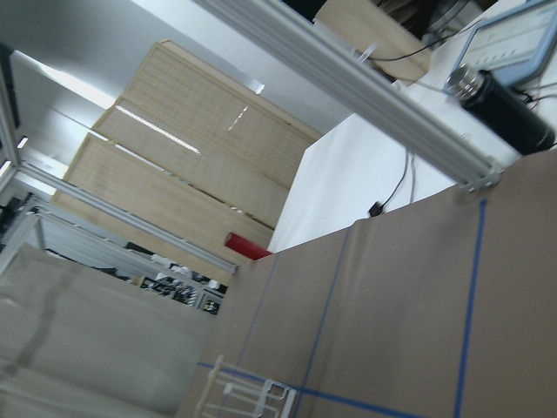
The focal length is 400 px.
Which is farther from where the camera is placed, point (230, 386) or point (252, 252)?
point (252, 252)

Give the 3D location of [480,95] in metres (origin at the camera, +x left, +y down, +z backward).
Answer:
(-0.329, -0.183, -0.653)

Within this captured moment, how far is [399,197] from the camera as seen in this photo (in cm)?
107.8

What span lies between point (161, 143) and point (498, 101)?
1.733 meters

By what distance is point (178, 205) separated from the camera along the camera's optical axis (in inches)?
81.62

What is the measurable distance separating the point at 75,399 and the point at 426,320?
1.777 metres

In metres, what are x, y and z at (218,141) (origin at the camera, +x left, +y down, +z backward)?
(0.331, -0.365, -2.217)

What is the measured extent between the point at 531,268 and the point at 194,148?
1.837 meters

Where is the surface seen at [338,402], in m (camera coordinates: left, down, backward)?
(-0.112, 0.368, -0.757)

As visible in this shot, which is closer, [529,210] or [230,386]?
[529,210]

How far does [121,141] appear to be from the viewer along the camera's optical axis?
2001mm

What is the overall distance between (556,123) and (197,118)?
1.806 metres

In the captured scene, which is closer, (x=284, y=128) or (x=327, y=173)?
(x=327, y=173)

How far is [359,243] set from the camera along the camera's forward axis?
0.958 metres

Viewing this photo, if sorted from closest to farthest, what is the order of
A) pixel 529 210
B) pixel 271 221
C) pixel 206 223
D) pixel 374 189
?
1. pixel 529 210
2. pixel 374 189
3. pixel 206 223
4. pixel 271 221

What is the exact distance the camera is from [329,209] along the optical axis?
56.44 inches

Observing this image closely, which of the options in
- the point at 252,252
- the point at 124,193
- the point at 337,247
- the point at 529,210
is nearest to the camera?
the point at 529,210

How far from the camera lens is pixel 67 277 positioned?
6.375ft

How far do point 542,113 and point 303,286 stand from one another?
2.230ft

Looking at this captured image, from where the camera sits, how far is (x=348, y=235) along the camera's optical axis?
102.4 centimetres

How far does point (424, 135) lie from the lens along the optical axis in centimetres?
62.2

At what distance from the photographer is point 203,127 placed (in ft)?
7.229

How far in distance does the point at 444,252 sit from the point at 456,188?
0.428 feet
